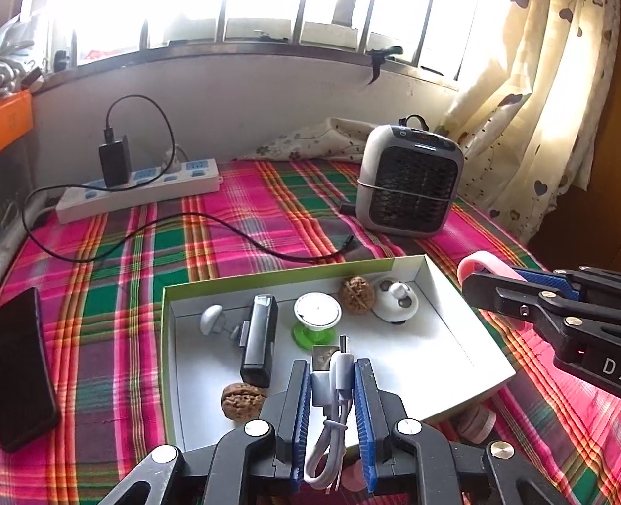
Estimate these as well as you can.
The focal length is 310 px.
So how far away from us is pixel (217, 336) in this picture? Estimated at 22.3 centimeters.
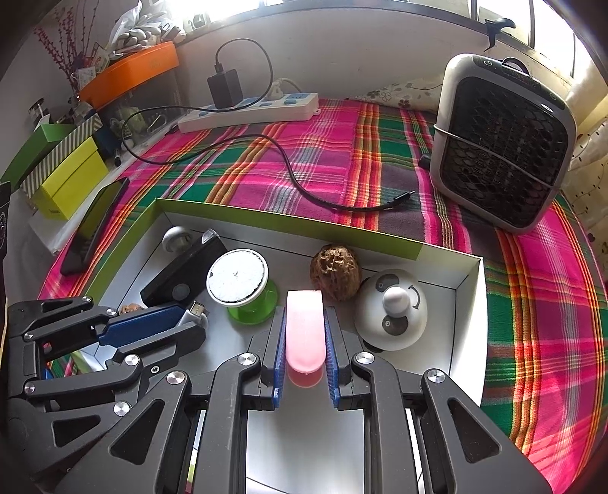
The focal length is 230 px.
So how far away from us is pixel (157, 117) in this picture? Estimated at 40.4 centimeters.
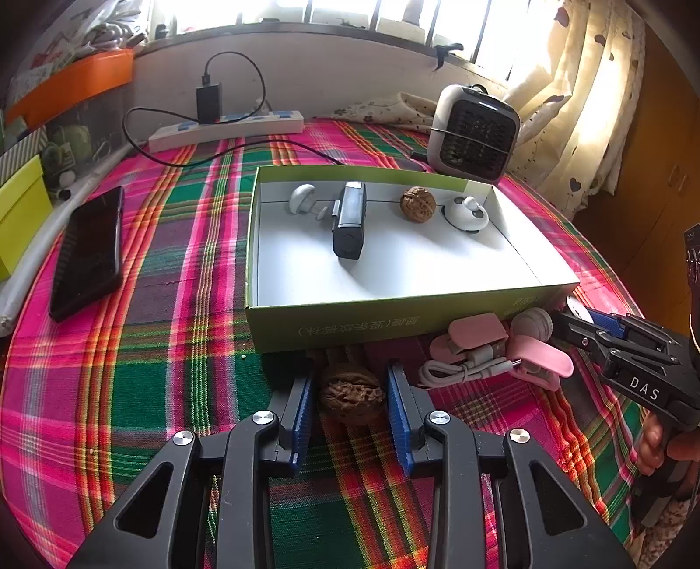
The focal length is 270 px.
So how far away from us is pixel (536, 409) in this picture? Estimated at 12.6 centimeters.
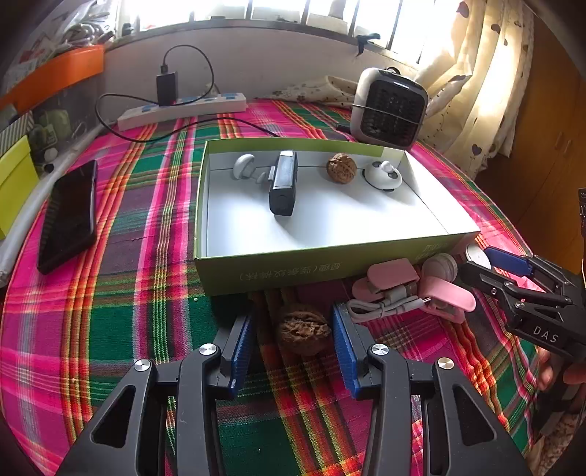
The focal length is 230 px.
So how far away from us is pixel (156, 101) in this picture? Estimated at 39.0 centimeters.
